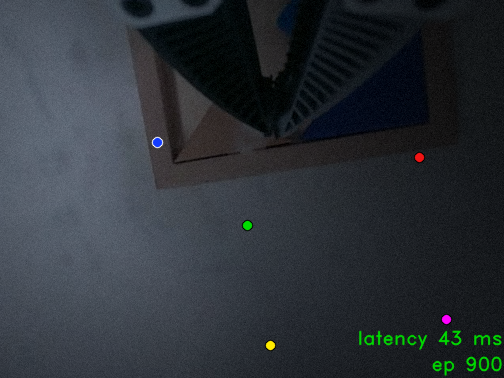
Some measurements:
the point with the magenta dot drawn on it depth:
5.3 in
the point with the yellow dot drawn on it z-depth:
5.6 in
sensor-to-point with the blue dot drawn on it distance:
5.5 in
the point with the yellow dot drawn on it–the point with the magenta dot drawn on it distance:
2.6 in
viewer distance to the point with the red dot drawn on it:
5.2 in
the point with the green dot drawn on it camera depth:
5.5 in
